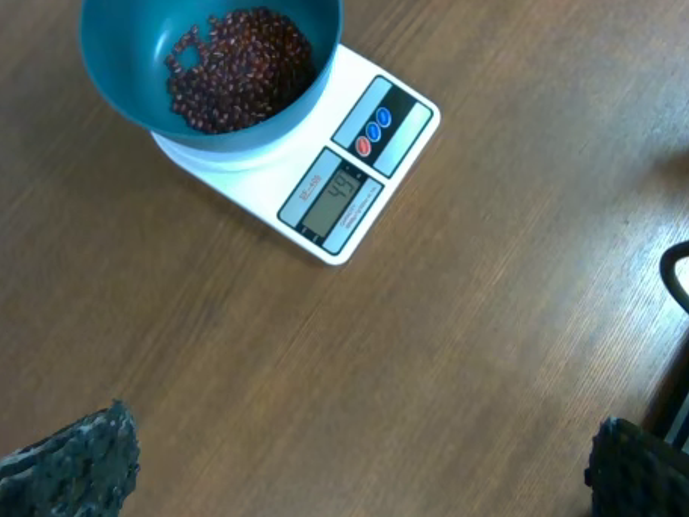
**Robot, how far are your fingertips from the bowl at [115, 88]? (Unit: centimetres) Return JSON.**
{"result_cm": 31.8}

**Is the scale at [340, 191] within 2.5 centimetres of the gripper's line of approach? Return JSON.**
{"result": false}

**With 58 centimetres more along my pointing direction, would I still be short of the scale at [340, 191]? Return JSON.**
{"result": false}

